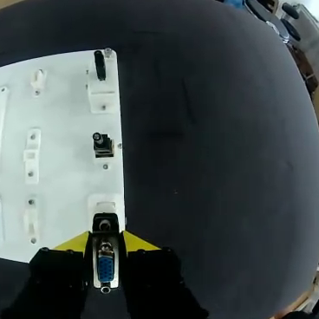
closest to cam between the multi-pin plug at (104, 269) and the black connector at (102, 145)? multi-pin plug
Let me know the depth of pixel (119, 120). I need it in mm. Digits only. 183
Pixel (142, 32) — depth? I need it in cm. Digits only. 22.5
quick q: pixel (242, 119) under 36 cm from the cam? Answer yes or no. yes
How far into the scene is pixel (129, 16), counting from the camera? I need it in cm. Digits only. 22.8
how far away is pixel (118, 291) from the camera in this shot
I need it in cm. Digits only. 16.0
